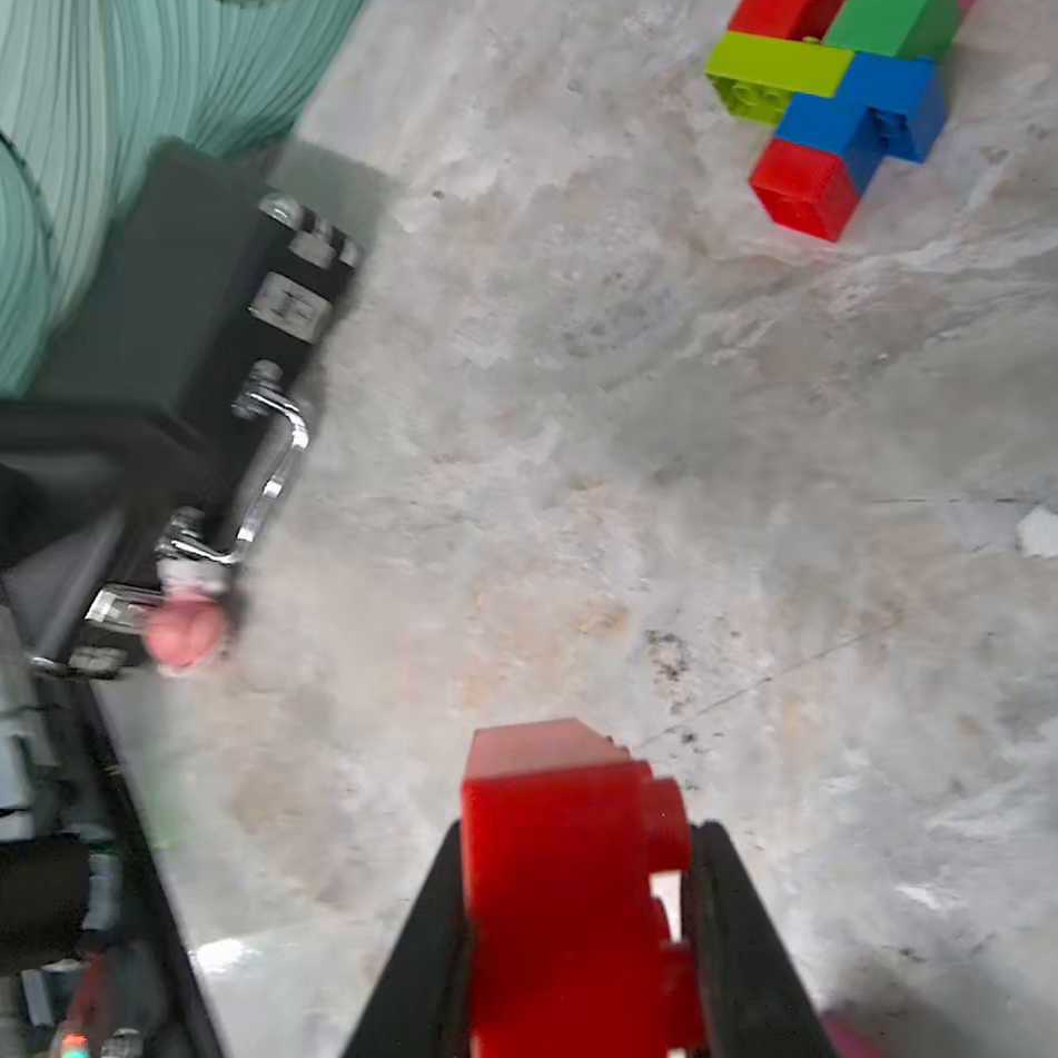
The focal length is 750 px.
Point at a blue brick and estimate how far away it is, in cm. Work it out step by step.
Location: (822, 121)
Endpoints: (790, 100), (878, 161)
Size in the image = √((878 − 790)² + (161 − 100)²) = 107 px
True size ≈ 4.1 cm
Depth = focal length × true size ÷ size in the image = 750 × 4.1 ÷ 107 = 28.7 cm
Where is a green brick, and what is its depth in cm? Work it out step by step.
Location: (897, 19)
Endpoints: (846, 1), (959, 12)
Size in the image = √((959 − 846)² + (12 − 1)²) = 114 px
True size ≈ 4.2 cm
Depth = focal length × true size ÷ size in the image = 750 × 4.2 ÷ 114 = 27.6 cm
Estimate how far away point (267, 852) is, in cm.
38.8
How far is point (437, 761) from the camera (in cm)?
34.5
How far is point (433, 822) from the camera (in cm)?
33.7
